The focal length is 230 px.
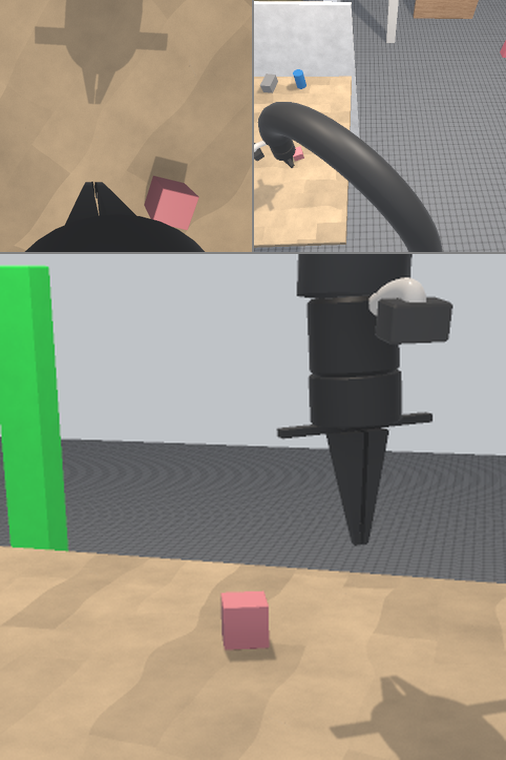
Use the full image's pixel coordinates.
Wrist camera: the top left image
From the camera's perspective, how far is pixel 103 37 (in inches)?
8.30

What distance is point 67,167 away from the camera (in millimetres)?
222

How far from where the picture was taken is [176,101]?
0.230 metres

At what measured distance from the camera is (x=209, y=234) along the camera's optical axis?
0.255 meters

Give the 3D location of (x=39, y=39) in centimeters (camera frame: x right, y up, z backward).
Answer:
(-8.0, 7.9, -20.2)

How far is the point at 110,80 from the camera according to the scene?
21.7cm

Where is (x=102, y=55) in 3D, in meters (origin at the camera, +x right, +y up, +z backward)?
(-0.023, 0.065, -0.213)

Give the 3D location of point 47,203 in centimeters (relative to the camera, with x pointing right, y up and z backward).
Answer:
(-8.1, -8.0, -22.3)

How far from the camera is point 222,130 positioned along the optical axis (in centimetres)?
24.1

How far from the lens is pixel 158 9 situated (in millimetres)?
216

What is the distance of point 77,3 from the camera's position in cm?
20.3

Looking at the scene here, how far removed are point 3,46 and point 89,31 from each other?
0.261 ft

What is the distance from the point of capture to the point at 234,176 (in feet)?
0.818
